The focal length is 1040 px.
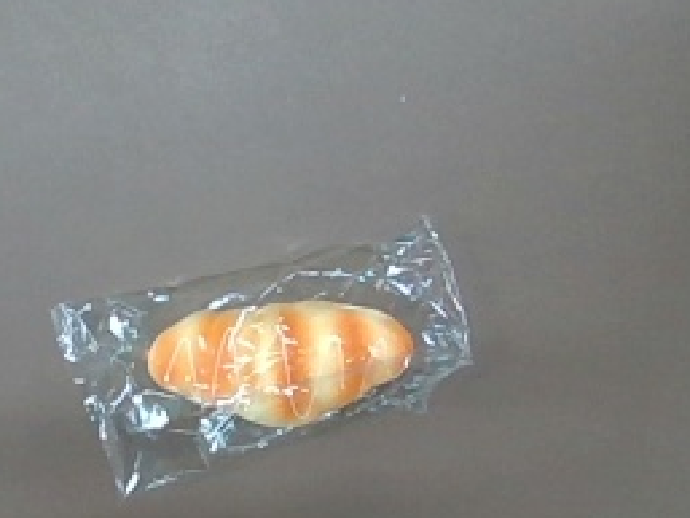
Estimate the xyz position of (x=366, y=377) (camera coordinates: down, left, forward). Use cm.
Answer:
(5.8, -0.9, 50.8)

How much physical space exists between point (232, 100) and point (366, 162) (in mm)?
74

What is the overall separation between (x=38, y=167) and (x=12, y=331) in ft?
0.273

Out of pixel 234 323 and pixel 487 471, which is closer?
pixel 234 323

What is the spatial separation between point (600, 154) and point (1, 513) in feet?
1.167

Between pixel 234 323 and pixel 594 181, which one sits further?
pixel 594 181

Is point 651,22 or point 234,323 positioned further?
point 651,22

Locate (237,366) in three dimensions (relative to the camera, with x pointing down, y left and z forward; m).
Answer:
(0.052, 0.052, 0.496)

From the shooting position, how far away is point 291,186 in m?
0.526

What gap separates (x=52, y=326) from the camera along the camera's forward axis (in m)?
0.510

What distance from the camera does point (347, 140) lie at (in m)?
0.530

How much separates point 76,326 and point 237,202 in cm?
10.2

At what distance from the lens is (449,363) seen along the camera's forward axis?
1.758 feet

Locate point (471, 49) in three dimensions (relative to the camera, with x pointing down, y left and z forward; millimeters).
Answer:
(-103, -60, 537)

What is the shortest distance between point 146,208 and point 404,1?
16.3 cm

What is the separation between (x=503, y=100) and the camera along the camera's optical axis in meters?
0.541

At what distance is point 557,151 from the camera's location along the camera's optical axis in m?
0.547

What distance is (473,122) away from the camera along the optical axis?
53.9cm

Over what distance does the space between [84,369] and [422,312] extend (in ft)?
0.565

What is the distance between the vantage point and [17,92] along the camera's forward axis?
50.3 centimetres

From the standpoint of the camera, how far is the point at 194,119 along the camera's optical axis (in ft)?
1.697
